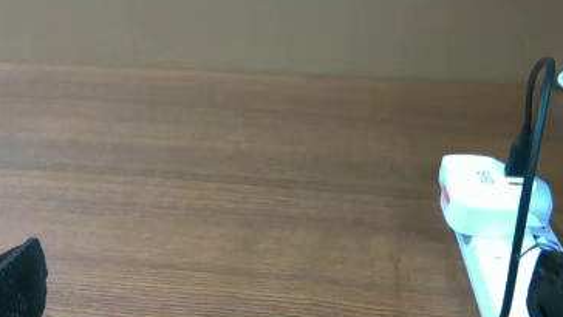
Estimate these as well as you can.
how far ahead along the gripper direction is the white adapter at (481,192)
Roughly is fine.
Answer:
21 centimeters
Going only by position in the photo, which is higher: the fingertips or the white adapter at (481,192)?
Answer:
the white adapter at (481,192)
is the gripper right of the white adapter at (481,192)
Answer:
no
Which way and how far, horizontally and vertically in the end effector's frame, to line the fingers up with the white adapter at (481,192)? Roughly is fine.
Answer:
right: 13 centimeters and down: 13 centimeters
